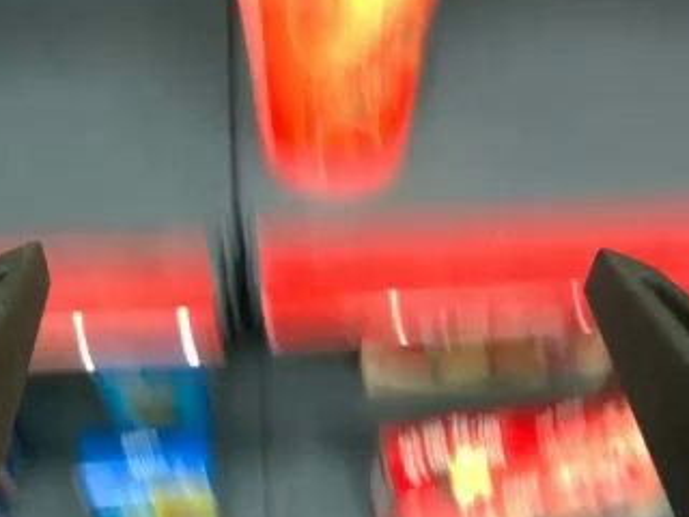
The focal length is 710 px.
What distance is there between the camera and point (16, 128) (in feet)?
1.08

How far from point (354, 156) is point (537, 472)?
34.4cm

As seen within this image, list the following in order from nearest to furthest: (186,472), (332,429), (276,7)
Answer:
(276,7)
(186,472)
(332,429)

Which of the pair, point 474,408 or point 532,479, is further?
point 474,408

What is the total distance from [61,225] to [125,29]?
0.486 ft

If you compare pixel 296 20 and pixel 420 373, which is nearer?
pixel 296 20

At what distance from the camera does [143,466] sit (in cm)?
50.8

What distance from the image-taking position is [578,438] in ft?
1.85

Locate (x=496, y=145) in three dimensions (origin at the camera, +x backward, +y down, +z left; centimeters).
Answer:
(-33.6, -5.2, -6.8)

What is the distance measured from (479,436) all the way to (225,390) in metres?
0.26

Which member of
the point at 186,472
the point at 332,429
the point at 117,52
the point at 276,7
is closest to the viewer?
the point at 276,7

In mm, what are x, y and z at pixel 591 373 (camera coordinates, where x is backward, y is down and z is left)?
(-704, 113, -235)

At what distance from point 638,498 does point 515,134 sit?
38.5 centimetres

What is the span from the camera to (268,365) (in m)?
0.70

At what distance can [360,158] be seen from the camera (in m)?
0.31

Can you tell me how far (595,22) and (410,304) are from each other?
0.659ft

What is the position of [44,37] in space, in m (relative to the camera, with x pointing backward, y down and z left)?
(-0.376, -0.121, 0.166)

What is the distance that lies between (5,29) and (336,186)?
22.0cm

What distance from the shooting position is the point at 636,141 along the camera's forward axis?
0.34 meters

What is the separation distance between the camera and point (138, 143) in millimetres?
323

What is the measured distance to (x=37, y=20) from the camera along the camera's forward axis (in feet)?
1.26

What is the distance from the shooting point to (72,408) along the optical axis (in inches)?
25.66

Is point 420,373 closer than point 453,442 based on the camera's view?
No
